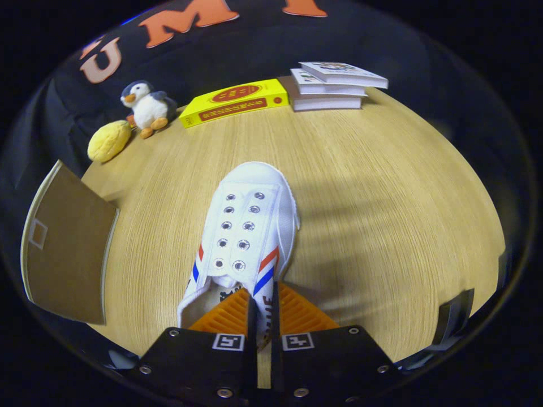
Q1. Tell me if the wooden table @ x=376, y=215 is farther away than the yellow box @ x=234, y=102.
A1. no

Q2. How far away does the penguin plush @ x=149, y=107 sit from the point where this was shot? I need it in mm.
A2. about 367 millimeters

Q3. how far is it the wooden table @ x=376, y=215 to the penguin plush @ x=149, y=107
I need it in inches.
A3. about 23.3 inches

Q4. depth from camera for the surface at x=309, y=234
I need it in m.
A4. about 0.191 meters

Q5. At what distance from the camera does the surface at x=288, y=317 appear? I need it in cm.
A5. about 9.1 centimeters

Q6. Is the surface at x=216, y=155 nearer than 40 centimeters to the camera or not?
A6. yes

